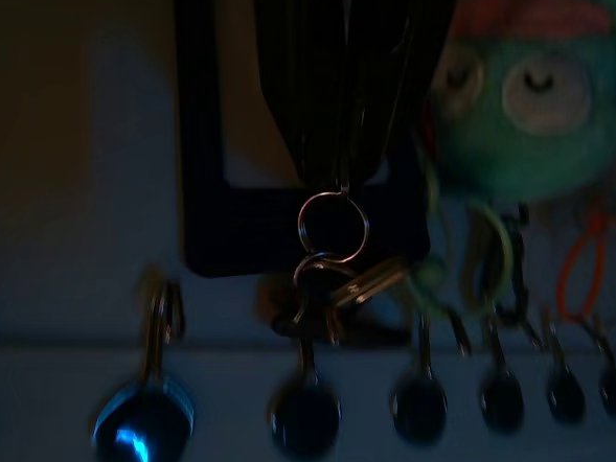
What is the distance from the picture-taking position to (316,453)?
12.7 centimetres

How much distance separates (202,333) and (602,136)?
0.455 feet

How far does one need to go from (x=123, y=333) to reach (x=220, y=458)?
0.044m

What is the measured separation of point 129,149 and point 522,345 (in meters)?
0.176

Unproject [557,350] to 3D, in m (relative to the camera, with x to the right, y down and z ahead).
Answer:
(0.118, 0.056, 0.194)

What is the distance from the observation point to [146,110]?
0.120 m

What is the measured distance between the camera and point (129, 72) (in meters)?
0.119

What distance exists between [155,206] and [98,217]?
0.59 inches

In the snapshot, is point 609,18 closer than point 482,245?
Yes

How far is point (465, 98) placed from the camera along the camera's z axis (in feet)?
0.447

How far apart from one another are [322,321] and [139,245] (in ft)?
0.182

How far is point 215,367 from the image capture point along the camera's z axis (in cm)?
11.8

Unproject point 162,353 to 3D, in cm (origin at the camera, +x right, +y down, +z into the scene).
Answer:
(-3.9, 3.3, 11.2)

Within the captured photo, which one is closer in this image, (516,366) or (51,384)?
(51,384)

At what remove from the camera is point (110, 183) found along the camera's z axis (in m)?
0.113

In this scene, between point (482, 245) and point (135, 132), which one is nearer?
point (135, 132)

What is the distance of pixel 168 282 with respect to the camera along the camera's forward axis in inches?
4.56

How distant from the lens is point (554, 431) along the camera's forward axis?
18.2 centimetres

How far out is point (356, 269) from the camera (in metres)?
0.119

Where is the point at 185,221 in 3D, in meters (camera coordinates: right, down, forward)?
(-0.034, -0.003, 0.118)

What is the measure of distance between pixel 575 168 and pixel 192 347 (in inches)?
5.28
